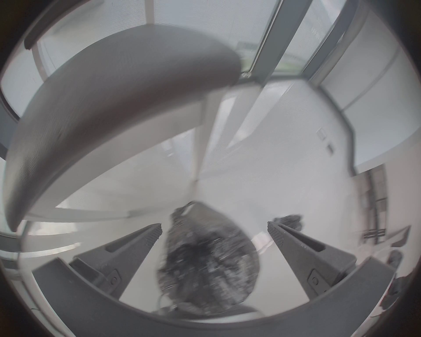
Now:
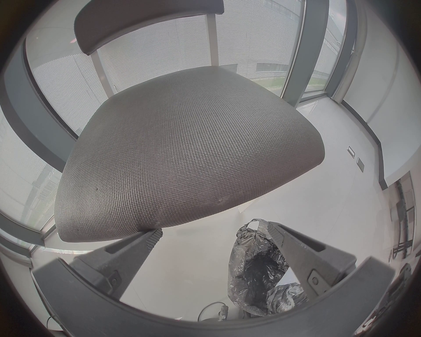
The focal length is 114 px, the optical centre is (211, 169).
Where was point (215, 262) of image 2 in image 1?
[159, 246]
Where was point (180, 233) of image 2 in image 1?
[122, 217]
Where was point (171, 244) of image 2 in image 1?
[115, 229]
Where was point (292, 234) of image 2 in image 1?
on the gripper
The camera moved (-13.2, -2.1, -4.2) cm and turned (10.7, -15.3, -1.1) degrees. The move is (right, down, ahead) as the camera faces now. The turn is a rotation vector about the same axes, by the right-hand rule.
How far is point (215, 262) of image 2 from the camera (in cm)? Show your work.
Match in image 1: (159, 246)
Lens distortion: too large to triangulate
Estimated depth ≈ 40.3 cm
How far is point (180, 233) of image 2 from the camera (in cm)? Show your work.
Match in image 1: (122, 217)
Lens distortion: too large to triangulate
Estimated depth ≈ 47.3 cm
